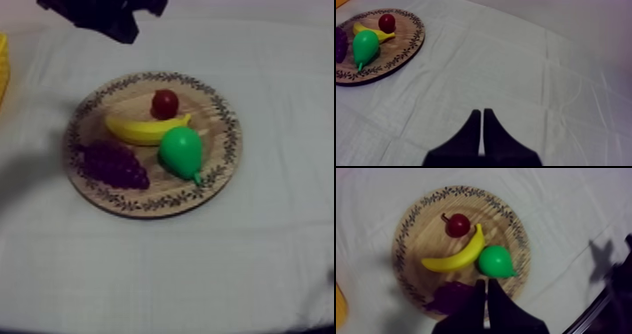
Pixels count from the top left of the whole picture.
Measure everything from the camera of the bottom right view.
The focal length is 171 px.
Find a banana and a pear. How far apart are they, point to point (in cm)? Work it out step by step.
Banana: pixel (454, 259), depth ≈ 35.4 cm
Pear: pixel (495, 261), depth ≈ 34.3 cm
Gap in the image plane ≈ 8.4 cm
Depth gap = 35.4 - 34.3 = 1.1 cm
Distance = √(gap in the image plane² + depth gap²) = √(8.4² + 1.1²) = 8.5 cm
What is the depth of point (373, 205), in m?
0.36
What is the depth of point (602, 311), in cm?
44.9
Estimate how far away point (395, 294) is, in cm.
36.2
